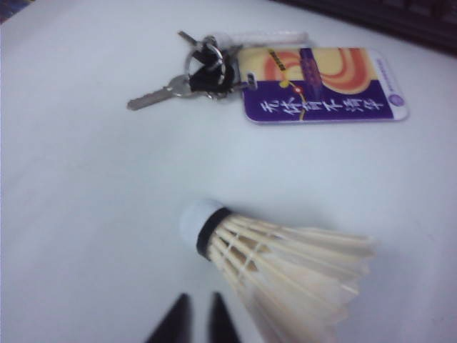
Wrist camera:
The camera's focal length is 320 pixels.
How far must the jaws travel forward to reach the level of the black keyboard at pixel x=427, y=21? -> about 19.6 cm
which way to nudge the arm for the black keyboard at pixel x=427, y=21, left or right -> right
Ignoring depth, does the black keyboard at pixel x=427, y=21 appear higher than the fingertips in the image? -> yes
